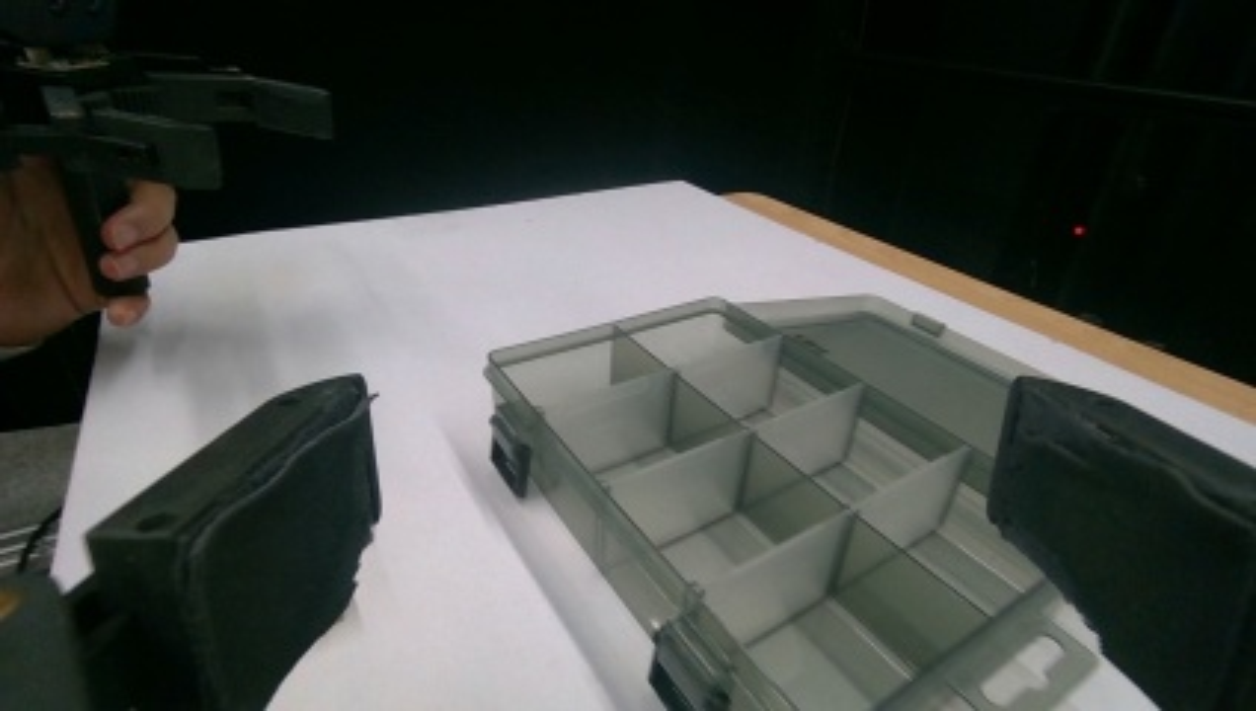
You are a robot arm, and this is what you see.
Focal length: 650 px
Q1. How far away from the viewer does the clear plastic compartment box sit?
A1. 9.0 inches

